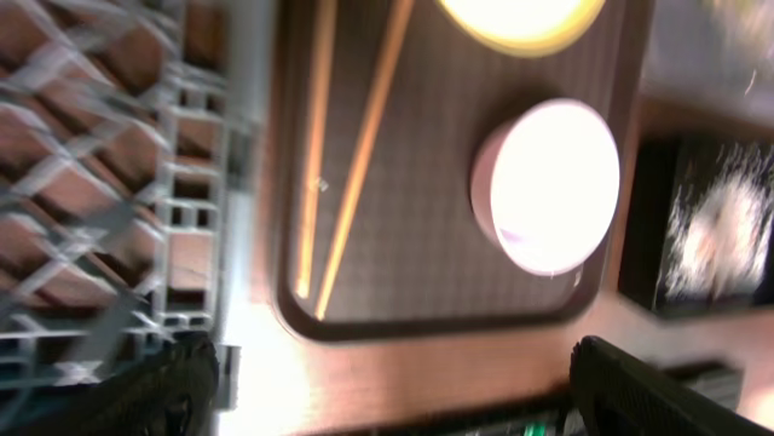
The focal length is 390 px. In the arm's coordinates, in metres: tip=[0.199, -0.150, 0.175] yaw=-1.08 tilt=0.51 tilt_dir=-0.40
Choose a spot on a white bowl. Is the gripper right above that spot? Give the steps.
White bowl: pixel (544, 179)
Where the gripper would land: (279, 232)
Offset right in the image ~ 0.220 m
Offset up in the image ~ 0.033 m
Image right, in the arm's axes = (cos(yaw), sin(yaw)) = (cos(-1.08), sin(-1.08)) = (0.471, -0.882)
Image up, in the arm's axes = (-sin(yaw), cos(yaw)) = (0.882, 0.471)
Move = offset right * image right + offset up * image up = 0.220 * (0.471, -0.882) + 0.033 * (0.882, 0.471) = (0.133, -0.178) m
Goal = tip + move = (0.199, -0.150) + (0.133, -0.178) = (0.332, -0.328) m
Length of the move = sqrt(0.133**2 + (-0.178)**2) = 0.222 m
Lined up (within 0.02 m)? 0.222 >= 0.02, so no
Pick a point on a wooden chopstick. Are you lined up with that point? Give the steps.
Wooden chopstick: pixel (353, 195)
Where the gripper would land: (279, 232)
Offset right in the image ~ 0.051 m
Offset up in the image ~ 0.024 m
Image right, in the arm's axes = (cos(yaw), sin(yaw)) = (cos(-1.08), sin(-1.08)) = (0.471, -0.882)
Image up, in the arm's axes = (-sin(yaw), cos(yaw)) = (0.882, 0.471)
Move = offset right * image right + offset up * image up = 0.051 * (0.471, -0.882) + 0.024 * (0.882, 0.471) = (0.045, -0.034) m
Goal = tip + move = (0.199, -0.150) + (0.045, -0.034) = (0.244, -0.184) m
Length of the move = sqrt(0.045**2 + (-0.034)**2) = 0.056 m
Lined up (within 0.02 m)? 0.056 >= 0.02, so no
